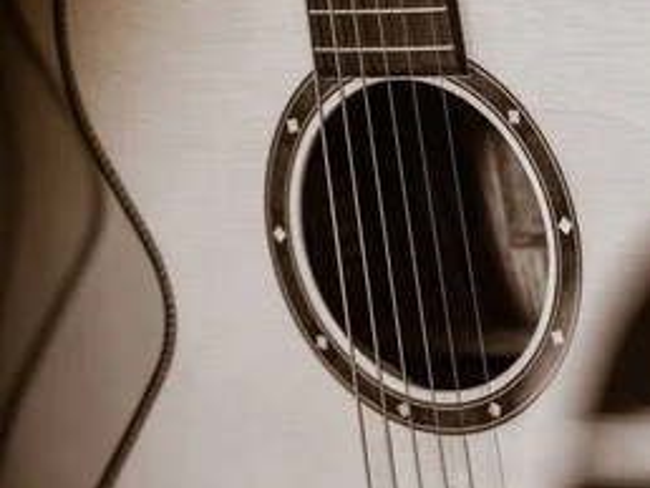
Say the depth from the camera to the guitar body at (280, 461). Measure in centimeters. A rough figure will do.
96 centimeters
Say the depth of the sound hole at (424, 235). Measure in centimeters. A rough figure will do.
94 centimeters
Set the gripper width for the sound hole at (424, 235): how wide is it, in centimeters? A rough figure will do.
11 centimeters
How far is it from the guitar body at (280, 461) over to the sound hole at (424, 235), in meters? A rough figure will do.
0.10 meters
